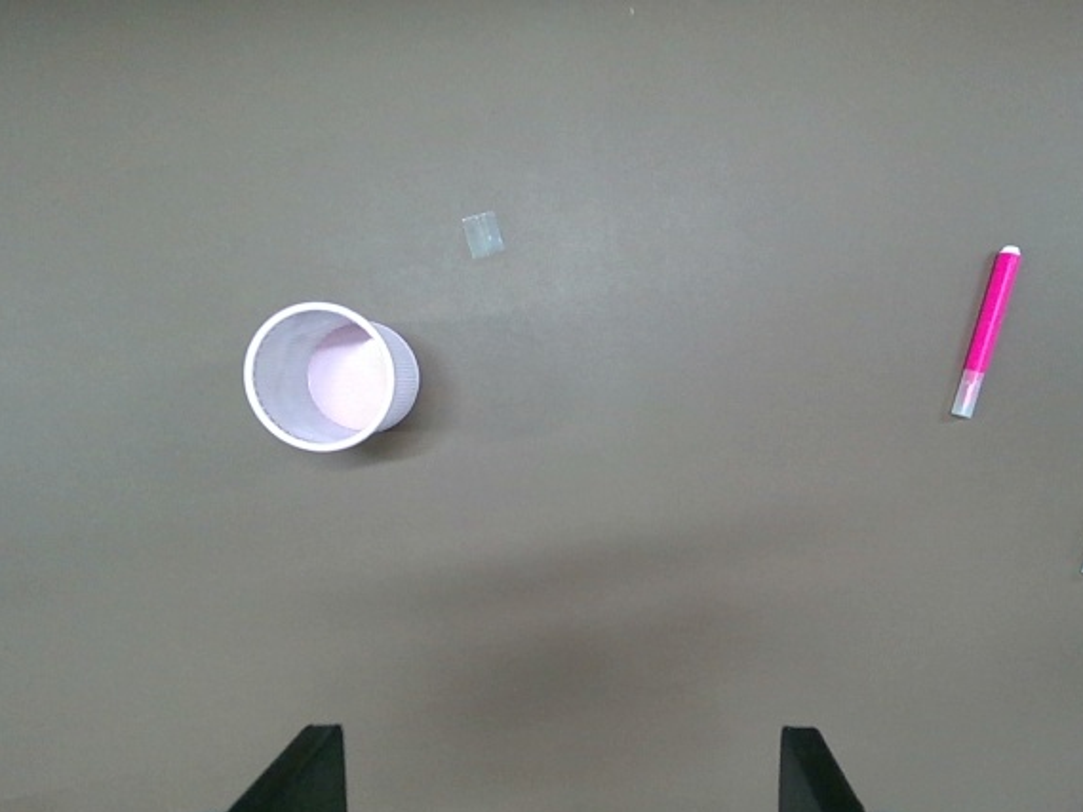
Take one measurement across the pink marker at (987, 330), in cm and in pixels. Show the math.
True span ≈ 13.2 cm
Opposite edges: (962, 418), (1012, 246)
Apparent span = √((1012 − 962)² + (418 − 246)²) = 179 px
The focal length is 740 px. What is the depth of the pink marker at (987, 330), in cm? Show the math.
Distance from the camera = focal length × true span / apparent span = 740 × 13.2 / 179 = 54.6 cm
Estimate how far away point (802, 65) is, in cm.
52.7
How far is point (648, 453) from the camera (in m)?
0.56
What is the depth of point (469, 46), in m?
0.51
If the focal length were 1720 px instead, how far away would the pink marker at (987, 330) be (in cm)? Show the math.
Distance from the camera = focal length × true span / apparent span = 1720 × 13.2 / 179 = 126.8 cm
